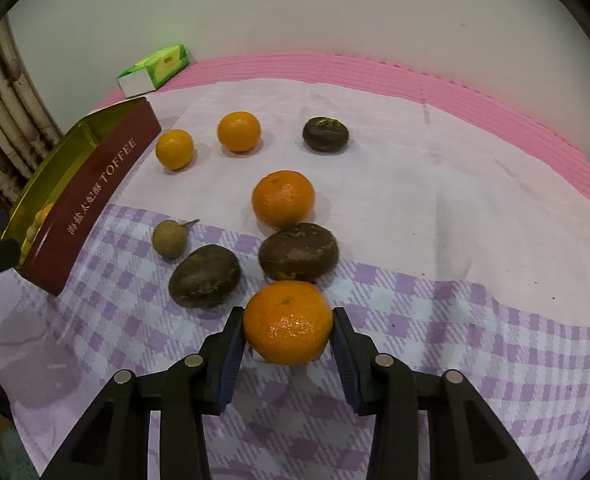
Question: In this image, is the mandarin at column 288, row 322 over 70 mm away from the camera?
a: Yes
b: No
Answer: a

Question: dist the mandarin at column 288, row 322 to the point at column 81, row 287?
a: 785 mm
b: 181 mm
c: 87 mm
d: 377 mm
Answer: b

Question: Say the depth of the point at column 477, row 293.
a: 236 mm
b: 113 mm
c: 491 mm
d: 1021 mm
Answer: b

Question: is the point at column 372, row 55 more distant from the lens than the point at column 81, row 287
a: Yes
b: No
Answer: a

